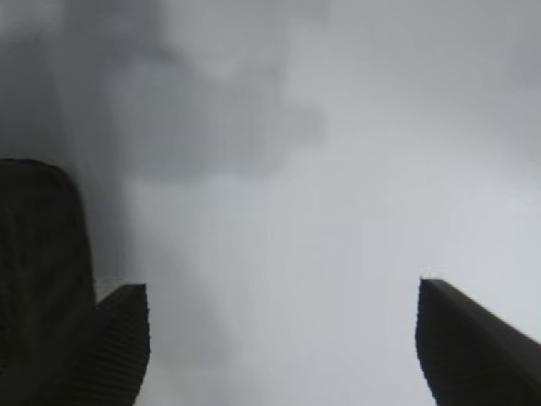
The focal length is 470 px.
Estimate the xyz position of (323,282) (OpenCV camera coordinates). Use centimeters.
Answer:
(3.3, 5.1, 30.0)

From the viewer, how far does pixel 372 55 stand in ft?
0.884

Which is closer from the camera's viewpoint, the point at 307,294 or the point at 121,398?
the point at 121,398

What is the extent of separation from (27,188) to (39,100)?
84mm

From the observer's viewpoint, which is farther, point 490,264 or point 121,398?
point 490,264

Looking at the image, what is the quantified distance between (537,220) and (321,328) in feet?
0.475

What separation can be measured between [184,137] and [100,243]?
0.091 metres

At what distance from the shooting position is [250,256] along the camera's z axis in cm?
30.1

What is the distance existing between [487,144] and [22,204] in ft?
0.807

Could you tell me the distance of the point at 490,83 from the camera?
266 millimetres

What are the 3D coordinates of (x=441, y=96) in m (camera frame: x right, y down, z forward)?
(0.098, -0.061, 0.270)

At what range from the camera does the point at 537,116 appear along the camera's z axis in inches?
10.47

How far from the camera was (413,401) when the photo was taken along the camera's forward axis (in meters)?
0.310

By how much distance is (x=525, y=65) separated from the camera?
262 mm

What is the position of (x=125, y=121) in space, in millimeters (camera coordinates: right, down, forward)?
(-89, -50, 292)

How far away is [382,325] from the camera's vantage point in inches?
11.86

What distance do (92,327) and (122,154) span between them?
21.7 cm

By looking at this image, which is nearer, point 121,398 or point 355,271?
point 121,398

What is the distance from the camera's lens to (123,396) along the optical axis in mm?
106

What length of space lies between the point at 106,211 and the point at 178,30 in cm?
12.2

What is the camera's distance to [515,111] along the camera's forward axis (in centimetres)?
26.7
